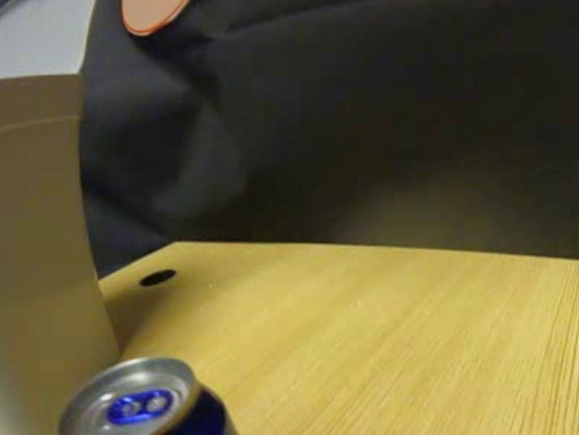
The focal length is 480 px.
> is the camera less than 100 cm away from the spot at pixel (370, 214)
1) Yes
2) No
1) Yes
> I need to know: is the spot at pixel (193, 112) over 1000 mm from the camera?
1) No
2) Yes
1) No
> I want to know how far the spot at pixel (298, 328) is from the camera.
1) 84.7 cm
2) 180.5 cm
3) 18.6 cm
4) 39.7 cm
4) 39.7 cm
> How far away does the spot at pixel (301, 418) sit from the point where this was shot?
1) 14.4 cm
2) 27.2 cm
2) 27.2 cm
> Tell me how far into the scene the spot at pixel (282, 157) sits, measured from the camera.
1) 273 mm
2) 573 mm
2) 573 mm
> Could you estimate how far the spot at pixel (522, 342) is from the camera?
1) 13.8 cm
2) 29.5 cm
2) 29.5 cm
